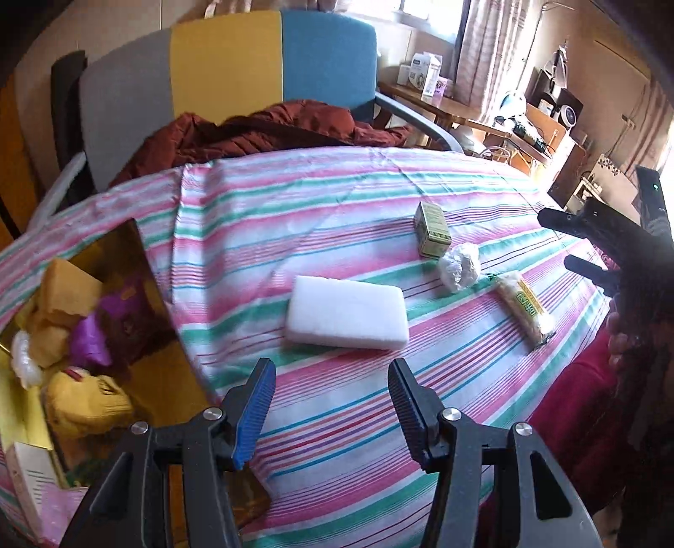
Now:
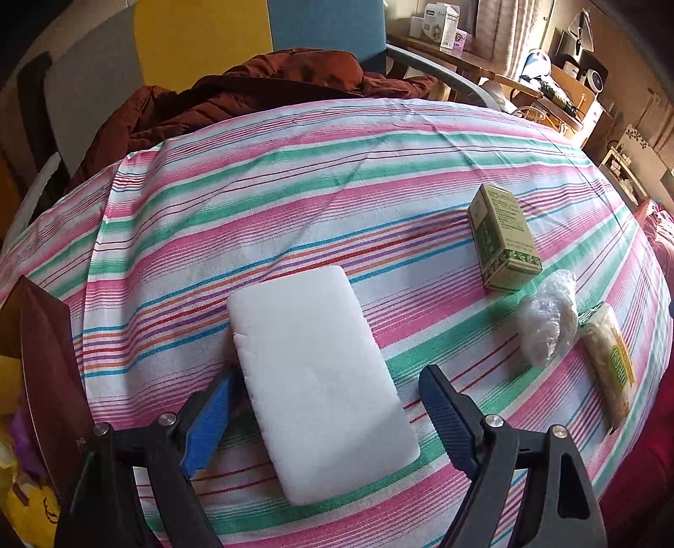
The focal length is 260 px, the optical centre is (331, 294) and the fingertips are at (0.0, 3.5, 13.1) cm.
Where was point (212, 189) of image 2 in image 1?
[265, 197]
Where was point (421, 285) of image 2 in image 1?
[382, 250]
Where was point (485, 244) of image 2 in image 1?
[420, 232]
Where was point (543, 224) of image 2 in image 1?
[470, 228]
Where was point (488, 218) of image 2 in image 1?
[421, 218]
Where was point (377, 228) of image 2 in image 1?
[359, 224]
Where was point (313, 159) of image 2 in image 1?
[323, 186]
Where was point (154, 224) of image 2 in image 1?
[226, 211]
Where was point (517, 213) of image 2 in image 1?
[441, 216]
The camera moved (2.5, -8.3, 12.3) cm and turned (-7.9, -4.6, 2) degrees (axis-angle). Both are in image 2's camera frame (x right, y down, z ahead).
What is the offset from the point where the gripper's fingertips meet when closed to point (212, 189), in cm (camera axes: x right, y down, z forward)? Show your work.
Match in image 1: (265, 197)
Lens distortion: too large to triangulate
Estimated depth ≈ 17.1 cm
Right of the camera ≈ -9.0 cm
Down from the camera ≈ -8.0 cm
From the fingertips = (right, down, depth) - fingertips = (-9.0, -8.0, 17.1) - (0.0, 3.5, 13.1) = (-9.0, -11.5, 4.0) cm
Would the fingertips close on that exact spot? no
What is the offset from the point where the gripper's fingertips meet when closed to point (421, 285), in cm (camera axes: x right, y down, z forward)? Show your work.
Match in image 1: (382, 250)
Lens distortion: small
With the camera's turn undone = (382, 250) rotated by (7.9, 4.6, -2) degrees = (404, 208)
Parallax in y = 208 - 285 = -77 px
Pixels from centre = 208 - 294 = -86 px
Depth = (focal length · move down - pixels from centre · move ahead) / parallax = (260 · (-8.3) - (-86) · 12.3) / (-77) = (-2158 - (-1057.8)) / (-77) = -1100.2 / (-77) = 14.3 cm
Right of the camera ≈ 5.2 cm
Down from the camera ≈ -0.5 cm
From the fingertips = (right, down, depth) - fingertips = (5.2, -0.5, 14.3) - (0.0, 3.5, 13.1) = (5.2, -4.0, 1.2) cm
Would the fingertips close on that exact spot? no
